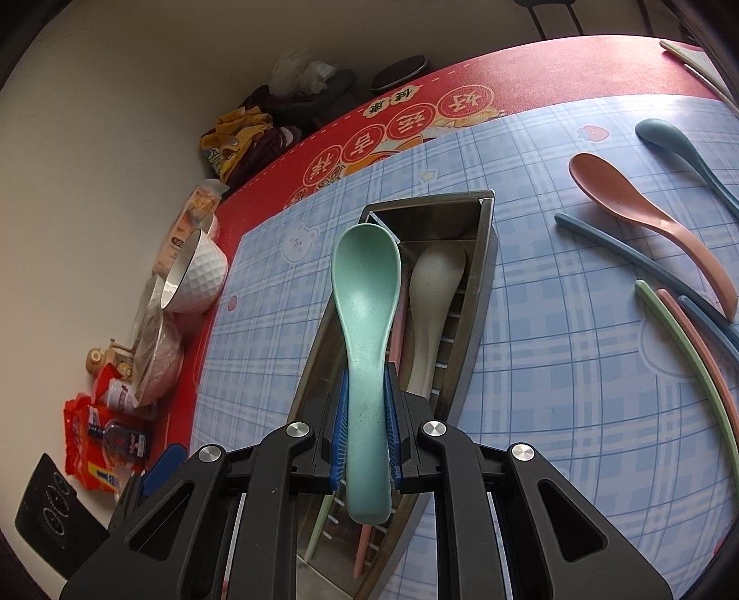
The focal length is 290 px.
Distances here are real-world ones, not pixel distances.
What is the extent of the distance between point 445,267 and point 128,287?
797 mm

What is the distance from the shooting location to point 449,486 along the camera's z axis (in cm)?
5.5

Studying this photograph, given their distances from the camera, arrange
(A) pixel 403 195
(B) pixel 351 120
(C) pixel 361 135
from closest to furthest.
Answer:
(A) pixel 403 195 < (C) pixel 361 135 < (B) pixel 351 120

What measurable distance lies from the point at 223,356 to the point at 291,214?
0.679 feet

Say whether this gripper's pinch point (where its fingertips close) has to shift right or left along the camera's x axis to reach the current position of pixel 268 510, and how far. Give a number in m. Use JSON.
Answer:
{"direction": "left", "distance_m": 0.022}

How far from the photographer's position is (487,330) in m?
0.154

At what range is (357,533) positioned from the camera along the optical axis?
0.473 feet

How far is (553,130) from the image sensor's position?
16.7 centimetres

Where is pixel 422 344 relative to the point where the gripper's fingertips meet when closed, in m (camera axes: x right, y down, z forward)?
(0.033, -0.014, 0.037)

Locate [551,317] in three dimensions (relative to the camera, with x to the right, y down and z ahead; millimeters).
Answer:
(103, 5, 133)

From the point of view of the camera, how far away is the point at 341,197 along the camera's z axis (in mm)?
303

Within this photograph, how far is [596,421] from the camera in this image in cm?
9.7

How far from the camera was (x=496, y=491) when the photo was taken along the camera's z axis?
0.202 ft

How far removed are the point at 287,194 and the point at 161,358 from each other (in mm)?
323

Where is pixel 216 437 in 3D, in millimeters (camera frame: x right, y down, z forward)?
(-175, 154, 279)

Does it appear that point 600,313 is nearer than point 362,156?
Yes

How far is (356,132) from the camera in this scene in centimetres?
35.9

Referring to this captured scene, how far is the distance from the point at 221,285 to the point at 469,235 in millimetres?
381

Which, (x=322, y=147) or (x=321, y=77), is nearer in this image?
(x=322, y=147)

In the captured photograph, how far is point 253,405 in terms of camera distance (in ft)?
0.838

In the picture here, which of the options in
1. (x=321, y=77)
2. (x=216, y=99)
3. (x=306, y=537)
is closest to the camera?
(x=306, y=537)

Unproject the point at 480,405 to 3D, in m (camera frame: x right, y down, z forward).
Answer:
(0.063, 0.054, 0.140)

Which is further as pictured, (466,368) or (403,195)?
(403,195)

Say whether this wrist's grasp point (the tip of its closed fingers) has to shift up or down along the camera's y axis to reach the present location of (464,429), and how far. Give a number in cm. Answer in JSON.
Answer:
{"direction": "down", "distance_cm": 3.0}

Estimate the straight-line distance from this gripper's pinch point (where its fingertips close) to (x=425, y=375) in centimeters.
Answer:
4.6

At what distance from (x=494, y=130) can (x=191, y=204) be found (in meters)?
0.718

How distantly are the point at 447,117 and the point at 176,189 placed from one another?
84.3 centimetres
